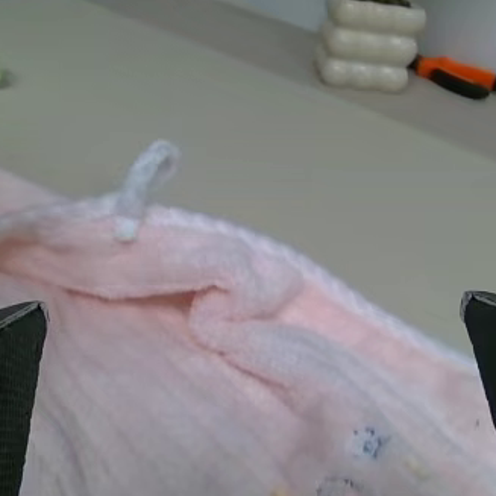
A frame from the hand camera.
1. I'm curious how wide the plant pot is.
4.0 in
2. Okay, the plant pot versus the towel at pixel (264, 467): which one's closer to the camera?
the towel
